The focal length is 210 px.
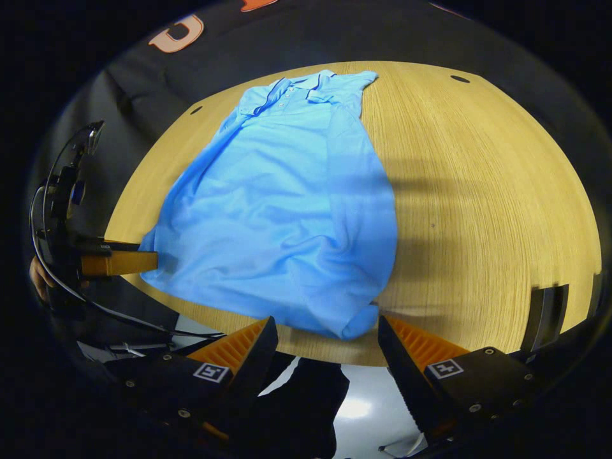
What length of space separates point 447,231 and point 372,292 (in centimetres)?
8.3

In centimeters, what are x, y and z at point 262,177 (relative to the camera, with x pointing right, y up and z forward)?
(-4.8, 6.5, 21.5)

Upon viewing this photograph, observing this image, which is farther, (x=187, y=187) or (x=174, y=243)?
(x=187, y=187)

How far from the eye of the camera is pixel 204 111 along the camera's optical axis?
482 millimetres

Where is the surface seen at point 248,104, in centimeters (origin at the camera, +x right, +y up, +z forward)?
(-12.1, 28.5, 32.8)

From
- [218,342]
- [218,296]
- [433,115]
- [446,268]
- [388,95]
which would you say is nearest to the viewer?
[218,342]

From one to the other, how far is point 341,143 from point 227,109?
0.39m

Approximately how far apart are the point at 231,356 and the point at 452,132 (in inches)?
12.54

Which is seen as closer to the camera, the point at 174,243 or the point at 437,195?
the point at 437,195

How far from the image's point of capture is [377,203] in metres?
0.16

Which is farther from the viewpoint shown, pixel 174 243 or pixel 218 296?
pixel 174 243

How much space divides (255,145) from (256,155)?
2.9 cm

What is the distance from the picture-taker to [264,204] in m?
0.20

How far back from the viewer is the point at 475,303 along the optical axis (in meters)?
0.10

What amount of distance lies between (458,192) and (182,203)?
0.32 m

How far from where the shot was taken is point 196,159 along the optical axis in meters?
0.26

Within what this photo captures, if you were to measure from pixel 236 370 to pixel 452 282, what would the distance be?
6.09 inches

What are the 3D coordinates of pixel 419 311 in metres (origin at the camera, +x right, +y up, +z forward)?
(0.081, -0.067, 0.120)

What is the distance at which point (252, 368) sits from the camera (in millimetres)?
82

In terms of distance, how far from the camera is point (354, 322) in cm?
12.7

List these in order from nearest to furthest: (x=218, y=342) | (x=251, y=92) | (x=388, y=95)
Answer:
1. (x=218, y=342)
2. (x=388, y=95)
3. (x=251, y=92)

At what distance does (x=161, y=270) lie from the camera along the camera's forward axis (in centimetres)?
21.1

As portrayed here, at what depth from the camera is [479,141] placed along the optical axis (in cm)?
15.9
